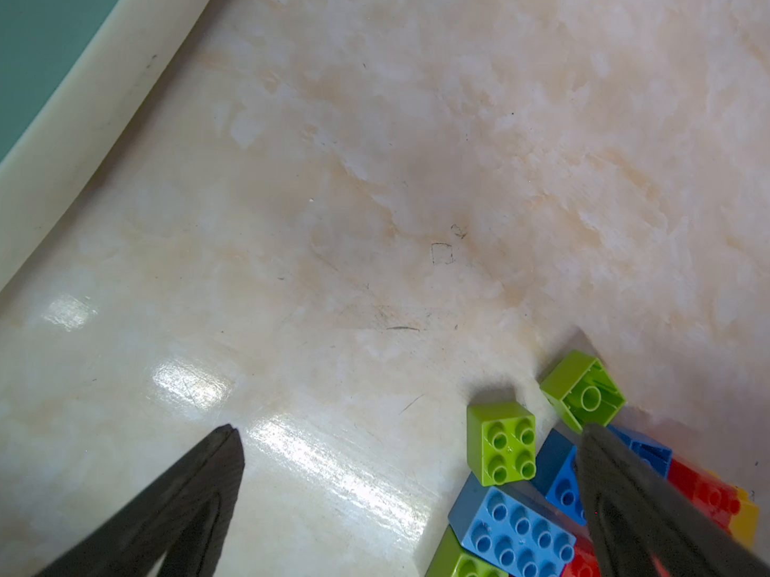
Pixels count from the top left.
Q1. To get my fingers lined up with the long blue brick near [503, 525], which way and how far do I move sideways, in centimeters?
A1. Should be 5.2cm right.

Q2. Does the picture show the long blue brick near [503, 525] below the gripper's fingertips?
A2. Yes.

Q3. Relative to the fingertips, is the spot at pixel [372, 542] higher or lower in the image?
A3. In the image, the spot at pixel [372, 542] appears lower than the fingertips.

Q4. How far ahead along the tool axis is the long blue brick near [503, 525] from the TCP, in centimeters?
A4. It's 4.1cm.

